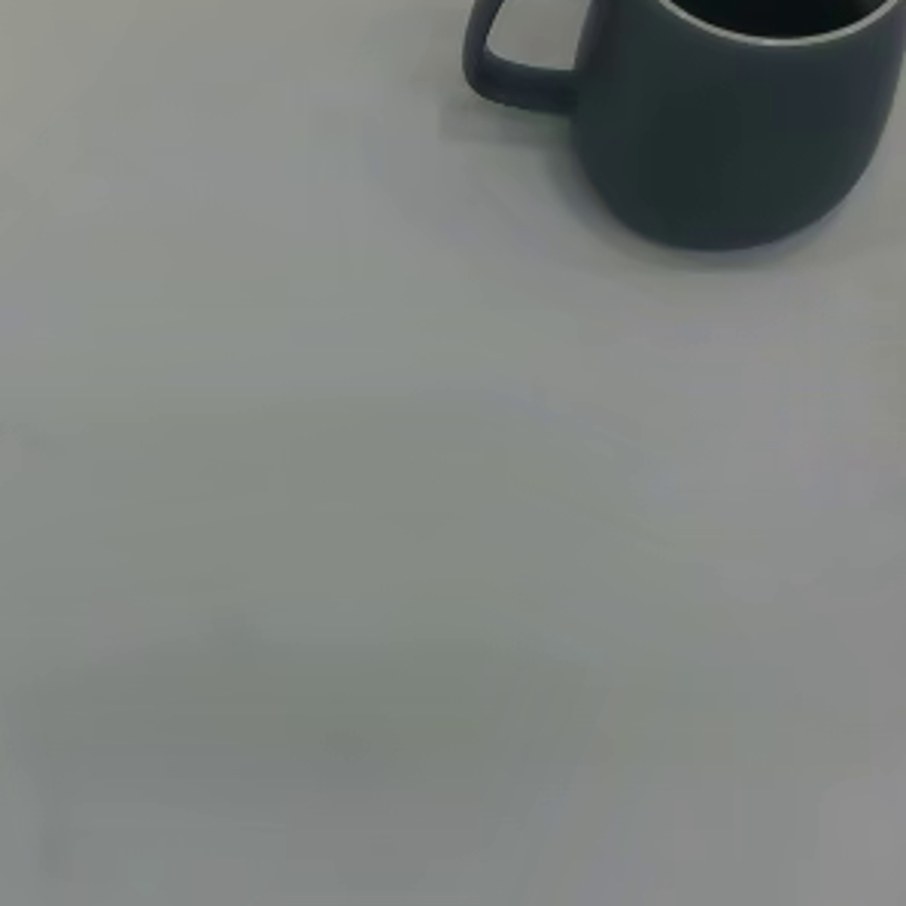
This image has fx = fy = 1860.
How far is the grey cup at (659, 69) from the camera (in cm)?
57.3
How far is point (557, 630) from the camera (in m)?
0.52
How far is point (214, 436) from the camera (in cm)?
55.2
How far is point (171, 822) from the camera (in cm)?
49.8
